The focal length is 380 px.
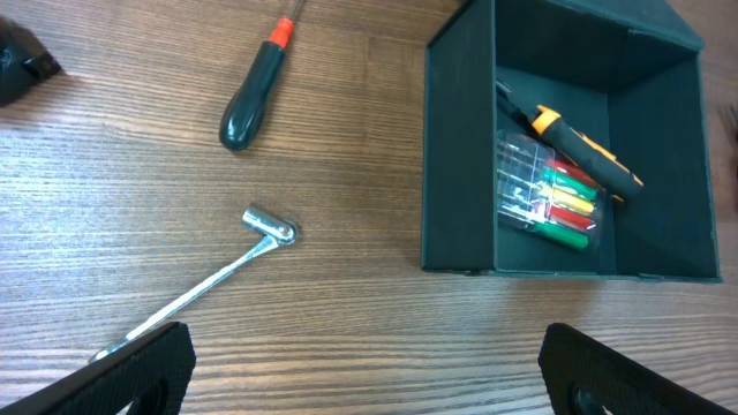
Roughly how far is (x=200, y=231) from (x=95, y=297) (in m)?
0.064

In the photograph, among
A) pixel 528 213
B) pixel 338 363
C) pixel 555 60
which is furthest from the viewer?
pixel 555 60

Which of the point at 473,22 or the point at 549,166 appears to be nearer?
the point at 473,22

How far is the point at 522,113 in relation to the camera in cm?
32.1

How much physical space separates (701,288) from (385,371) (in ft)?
1.129

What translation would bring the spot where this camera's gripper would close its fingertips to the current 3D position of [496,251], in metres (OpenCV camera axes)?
(0.070, -0.010, 0.109)

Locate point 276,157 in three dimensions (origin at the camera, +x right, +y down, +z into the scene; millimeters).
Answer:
(-62, -34, 249)

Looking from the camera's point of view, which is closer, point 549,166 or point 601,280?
point 549,166

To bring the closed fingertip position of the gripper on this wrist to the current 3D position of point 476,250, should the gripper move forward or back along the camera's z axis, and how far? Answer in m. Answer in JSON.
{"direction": "forward", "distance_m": 0.124}

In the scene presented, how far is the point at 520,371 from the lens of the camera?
29.0 centimetres

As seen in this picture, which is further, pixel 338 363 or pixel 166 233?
pixel 338 363

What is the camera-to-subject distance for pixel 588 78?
13.13 inches

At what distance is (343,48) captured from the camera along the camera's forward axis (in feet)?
0.905

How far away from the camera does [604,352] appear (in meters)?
0.074

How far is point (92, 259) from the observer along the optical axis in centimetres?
20.7

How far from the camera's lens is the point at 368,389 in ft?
0.816

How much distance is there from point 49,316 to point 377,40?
27.2 centimetres

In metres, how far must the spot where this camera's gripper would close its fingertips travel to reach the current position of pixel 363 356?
0.169

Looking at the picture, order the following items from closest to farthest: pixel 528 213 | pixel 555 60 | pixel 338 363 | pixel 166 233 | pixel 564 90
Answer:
1. pixel 166 233
2. pixel 338 363
3. pixel 528 213
4. pixel 555 60
5. pixel 564 90

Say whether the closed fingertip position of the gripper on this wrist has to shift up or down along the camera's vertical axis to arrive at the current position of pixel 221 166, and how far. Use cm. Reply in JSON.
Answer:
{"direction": "up", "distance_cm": 6.0}

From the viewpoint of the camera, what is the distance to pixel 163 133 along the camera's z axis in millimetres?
228

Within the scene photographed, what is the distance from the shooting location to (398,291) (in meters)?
0.265

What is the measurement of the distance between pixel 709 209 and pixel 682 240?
3.0cm

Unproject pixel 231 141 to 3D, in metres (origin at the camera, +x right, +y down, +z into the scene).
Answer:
(-0.084, -0.041, 0.225)

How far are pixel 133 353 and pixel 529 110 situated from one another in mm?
331

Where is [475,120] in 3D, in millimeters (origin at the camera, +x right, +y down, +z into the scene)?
(65, -54, 230)

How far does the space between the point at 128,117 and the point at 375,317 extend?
0.200 m
